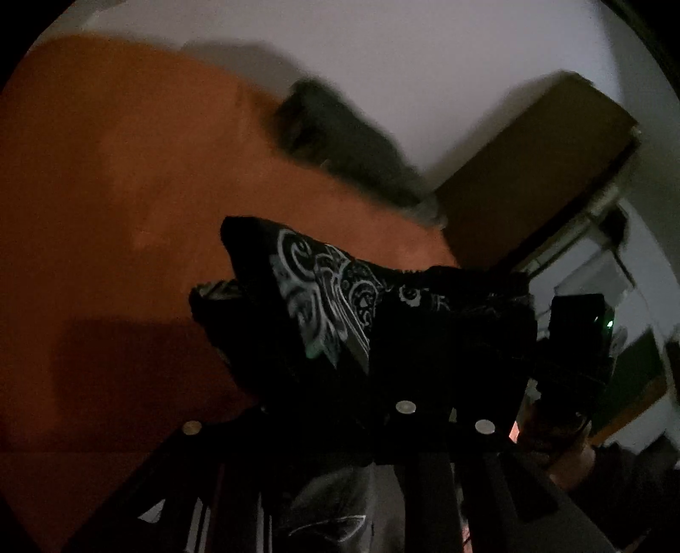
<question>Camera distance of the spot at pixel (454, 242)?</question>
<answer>123.1 cm or so.</answer>
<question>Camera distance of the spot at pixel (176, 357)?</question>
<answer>Depth: 14.8 cm.</answer>
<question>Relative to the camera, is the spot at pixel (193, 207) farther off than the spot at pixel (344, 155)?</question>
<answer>no</answer>
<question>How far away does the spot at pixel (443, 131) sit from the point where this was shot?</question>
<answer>Depth: 102.6 cm.</answer>
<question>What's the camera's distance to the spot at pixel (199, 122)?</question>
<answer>The depth is 29.2 cm.</answer>
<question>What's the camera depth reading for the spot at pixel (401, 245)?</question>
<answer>The camera is 50.2 cm from the spot at pixel (401, 245).</answer>
